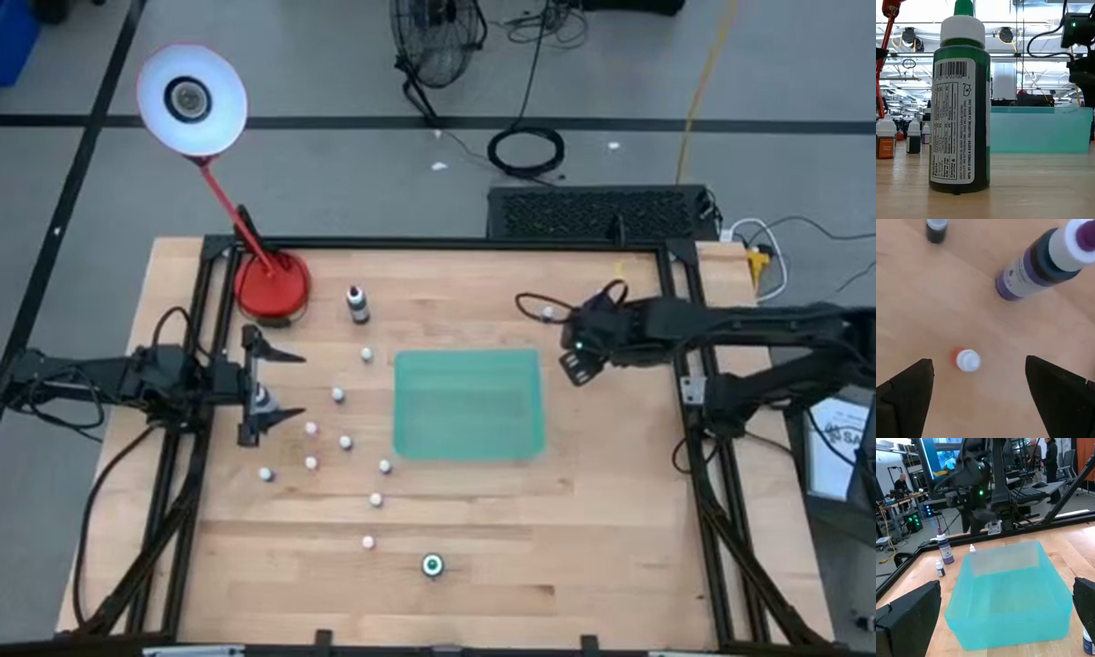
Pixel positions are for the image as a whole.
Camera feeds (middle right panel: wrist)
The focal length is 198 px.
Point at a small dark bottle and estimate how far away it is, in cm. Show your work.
Pixel: (937, 230)
Edges: (926, 231), (946, 231)
Size in pixels = 946 - 926 = 20 px
Physical size ≈ 1.7 cm
Distance = focal length × physical size / size in pixels = 198 × 1.7 / 20 = 16.8 cm
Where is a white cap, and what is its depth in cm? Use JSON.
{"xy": [966, 360], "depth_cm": 16.7}
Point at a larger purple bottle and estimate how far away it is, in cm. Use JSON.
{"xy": [1052, 258], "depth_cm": 11.6}
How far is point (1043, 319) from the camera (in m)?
0.20
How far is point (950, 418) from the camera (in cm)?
18.0
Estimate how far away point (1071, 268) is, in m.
0.11
